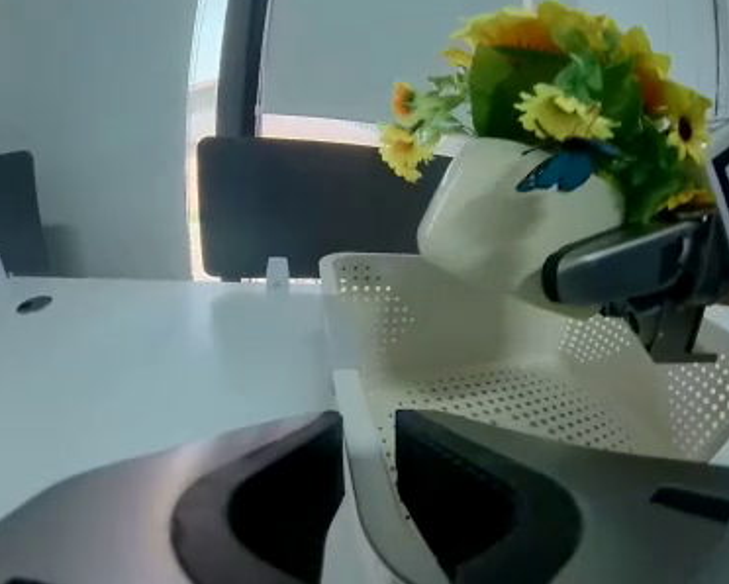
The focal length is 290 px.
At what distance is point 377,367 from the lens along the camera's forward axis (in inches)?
12.61

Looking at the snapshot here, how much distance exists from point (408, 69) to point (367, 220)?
460mm

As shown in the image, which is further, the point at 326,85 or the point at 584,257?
the point at 326,85

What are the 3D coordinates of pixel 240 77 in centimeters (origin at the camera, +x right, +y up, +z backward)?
(-29.8, 50.4, -56.8)

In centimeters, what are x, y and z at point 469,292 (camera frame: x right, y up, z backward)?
(11.4, -0.2, -31.2)

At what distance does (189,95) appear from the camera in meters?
0.497

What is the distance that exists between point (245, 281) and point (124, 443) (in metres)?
0.356

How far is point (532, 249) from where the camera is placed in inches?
5.27

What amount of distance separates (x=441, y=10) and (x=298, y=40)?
0.382 m

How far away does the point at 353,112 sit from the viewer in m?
0.643

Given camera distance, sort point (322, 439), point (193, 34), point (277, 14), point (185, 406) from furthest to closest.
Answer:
1. point (277, 14)
2. point (193, 34)
3. point (185, 406)
4. point (322, 439)

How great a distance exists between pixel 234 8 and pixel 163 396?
0.810 meters

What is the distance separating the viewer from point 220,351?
347mm

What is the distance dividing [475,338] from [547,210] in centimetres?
23.5

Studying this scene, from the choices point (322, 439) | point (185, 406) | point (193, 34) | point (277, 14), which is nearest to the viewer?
point (322, 439)

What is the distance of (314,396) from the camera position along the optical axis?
303mm

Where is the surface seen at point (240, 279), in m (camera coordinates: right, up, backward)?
(-0.232, 0.022, -0.529)

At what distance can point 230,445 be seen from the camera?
75mm

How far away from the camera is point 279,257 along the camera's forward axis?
0.493 meters

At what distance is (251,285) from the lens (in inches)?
20.33

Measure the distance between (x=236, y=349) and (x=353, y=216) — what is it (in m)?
0.279

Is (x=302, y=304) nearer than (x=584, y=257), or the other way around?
(x=584, y=257)

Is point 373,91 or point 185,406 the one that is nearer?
point 185,406
